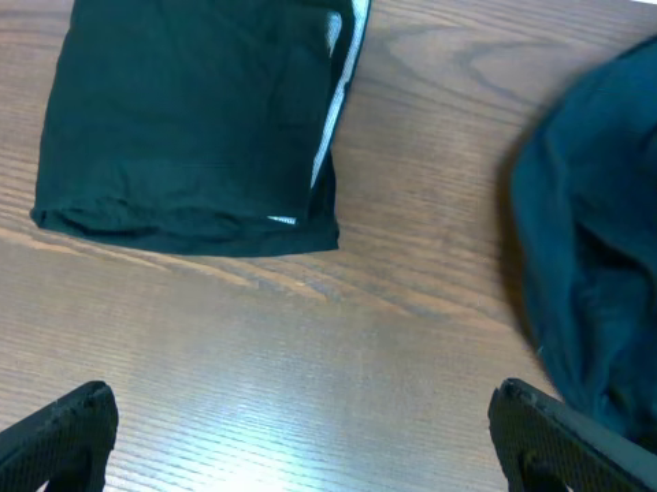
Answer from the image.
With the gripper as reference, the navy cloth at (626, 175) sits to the right.
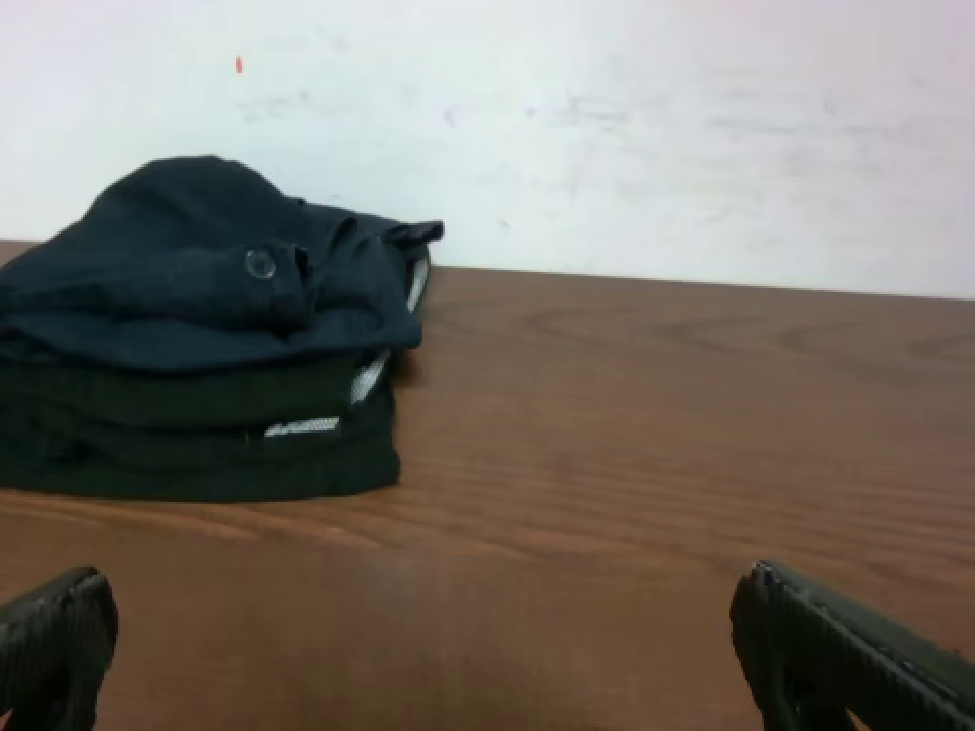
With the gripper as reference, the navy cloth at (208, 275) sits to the left.
